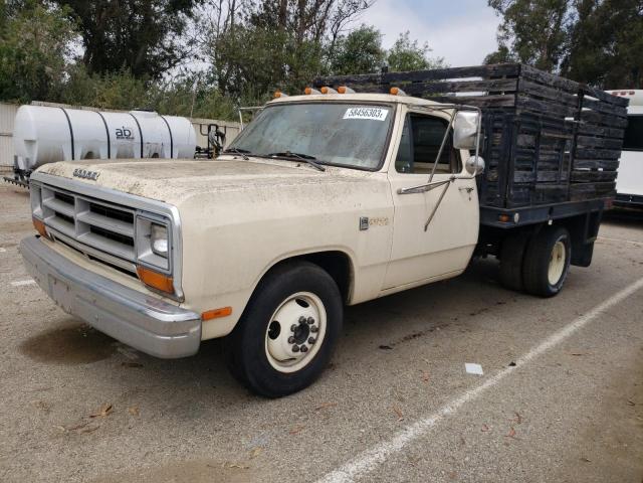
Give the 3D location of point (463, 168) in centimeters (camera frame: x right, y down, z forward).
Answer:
(127, -65, 486)

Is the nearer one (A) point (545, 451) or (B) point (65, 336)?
(A) point (545, 451)

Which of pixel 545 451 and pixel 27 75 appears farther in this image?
pixel 27 75

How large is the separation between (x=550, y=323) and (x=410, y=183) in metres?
2.46

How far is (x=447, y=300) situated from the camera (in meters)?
6.13

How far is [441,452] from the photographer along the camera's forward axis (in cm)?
312

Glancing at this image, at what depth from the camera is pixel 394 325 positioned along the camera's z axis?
5.20m

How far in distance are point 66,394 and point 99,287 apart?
880mm

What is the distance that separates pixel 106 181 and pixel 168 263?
2.75ft

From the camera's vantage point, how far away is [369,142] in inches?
165

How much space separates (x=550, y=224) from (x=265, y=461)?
4.52m

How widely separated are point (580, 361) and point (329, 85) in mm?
4423

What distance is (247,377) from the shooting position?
3.33m

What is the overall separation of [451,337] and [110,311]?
3103mm

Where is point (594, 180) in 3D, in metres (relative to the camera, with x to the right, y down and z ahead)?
(3.38, -0.75, 6.75)

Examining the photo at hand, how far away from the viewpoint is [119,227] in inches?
125

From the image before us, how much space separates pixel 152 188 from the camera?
3018 mm

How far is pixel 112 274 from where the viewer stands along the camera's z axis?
3.32m

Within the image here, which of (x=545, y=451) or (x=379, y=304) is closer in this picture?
(x=545, y=451)

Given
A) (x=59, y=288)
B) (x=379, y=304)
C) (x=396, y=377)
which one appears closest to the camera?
(x=59, y=288)

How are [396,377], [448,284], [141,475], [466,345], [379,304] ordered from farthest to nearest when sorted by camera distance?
1. [448,284]
2. [379,304]
3. [466,345]
4. [396,377]
5. [141,475]

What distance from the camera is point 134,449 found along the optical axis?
2977 mm

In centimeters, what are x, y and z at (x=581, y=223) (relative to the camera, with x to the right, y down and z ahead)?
(328, -22, 687)
